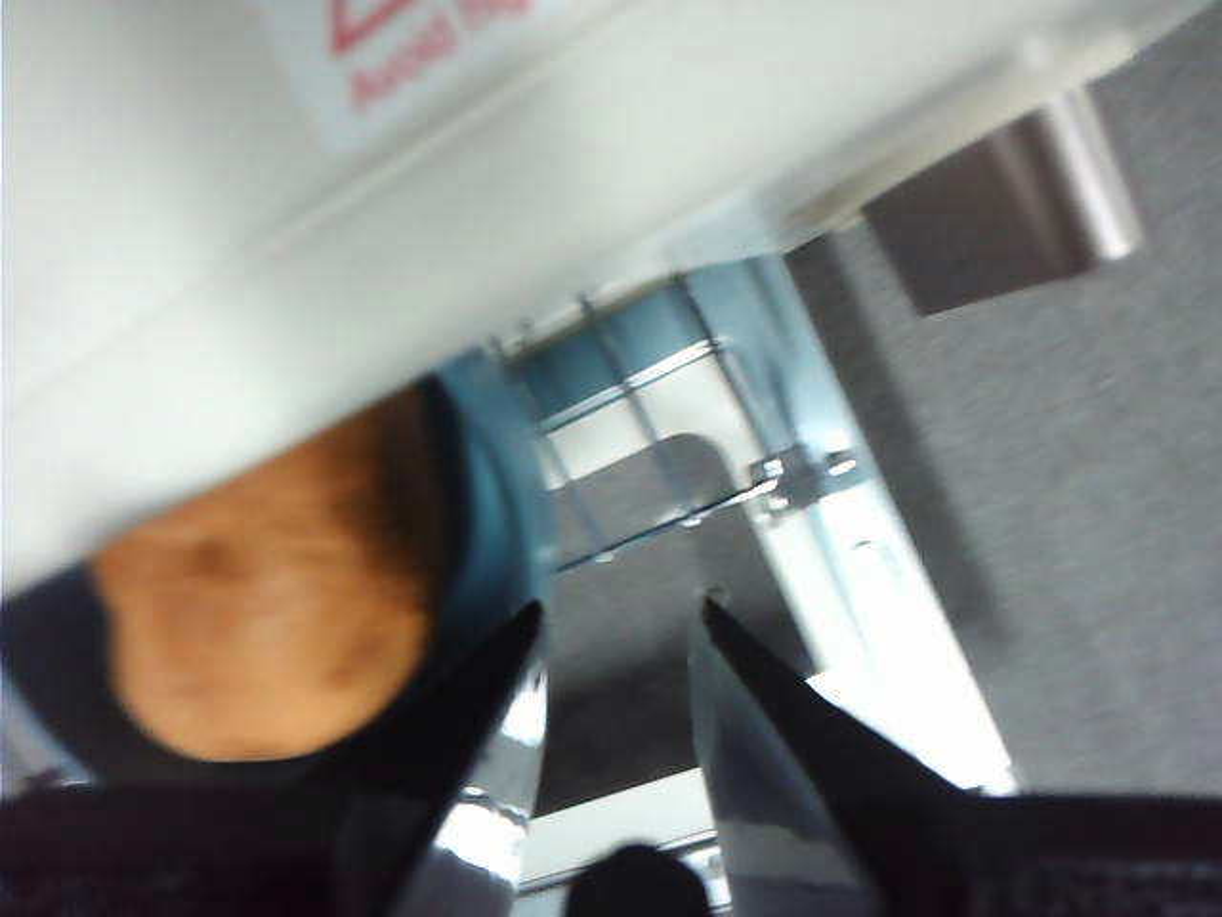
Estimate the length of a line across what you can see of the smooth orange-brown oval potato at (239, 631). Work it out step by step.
Physical size ≈ 6.5 cm
Edges: (116, 694), (441, 529)
Apparent size = sqrt((441 - 116)^2 + (694 - 529)^2) = 364 px
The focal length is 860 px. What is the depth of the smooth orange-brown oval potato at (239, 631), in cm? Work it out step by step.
Distance = focal length * physical size / apparent size = 860 * 6.5 / 364 = 15.4 cm
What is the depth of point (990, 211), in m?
0.087
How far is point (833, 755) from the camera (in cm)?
8.6
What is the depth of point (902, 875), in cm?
6.2
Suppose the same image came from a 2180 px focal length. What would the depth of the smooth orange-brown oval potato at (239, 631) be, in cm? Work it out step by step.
Distance = focal length * physical size / apparent size = 2180 * 6.5 / 364 = 38.9 cm
